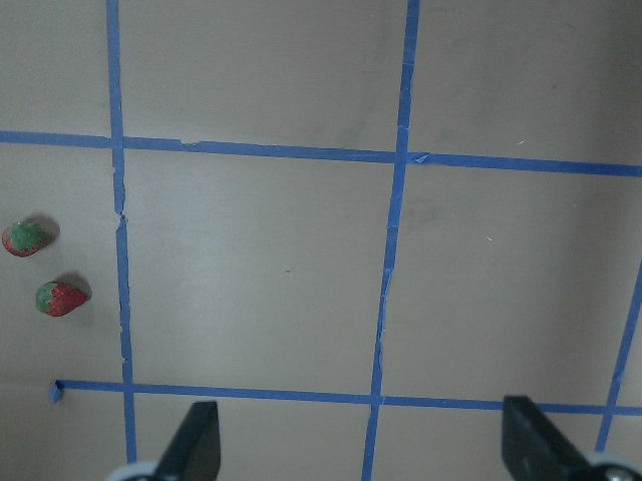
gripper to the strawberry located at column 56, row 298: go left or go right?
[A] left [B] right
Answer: [A] left
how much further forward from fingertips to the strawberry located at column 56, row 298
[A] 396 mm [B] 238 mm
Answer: [B] 238 mm
